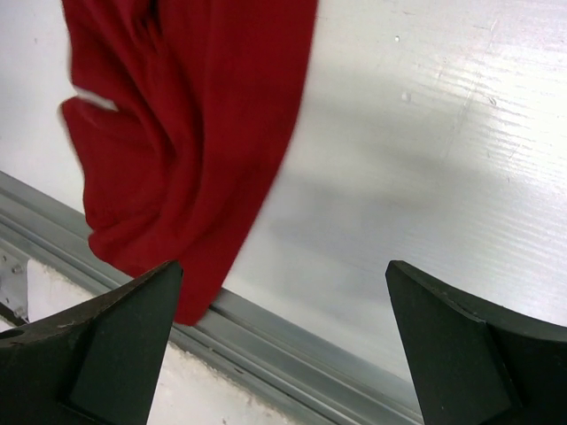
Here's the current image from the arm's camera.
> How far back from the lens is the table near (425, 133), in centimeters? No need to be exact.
19 centimeters
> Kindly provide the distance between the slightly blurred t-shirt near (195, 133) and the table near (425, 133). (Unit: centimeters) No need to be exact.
15 centimeters
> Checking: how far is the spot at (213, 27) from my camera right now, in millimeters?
218 millimeters
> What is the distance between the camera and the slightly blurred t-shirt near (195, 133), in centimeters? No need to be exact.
25 centimeters
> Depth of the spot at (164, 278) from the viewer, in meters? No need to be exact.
0.13 meters
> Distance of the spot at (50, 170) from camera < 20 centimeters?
No
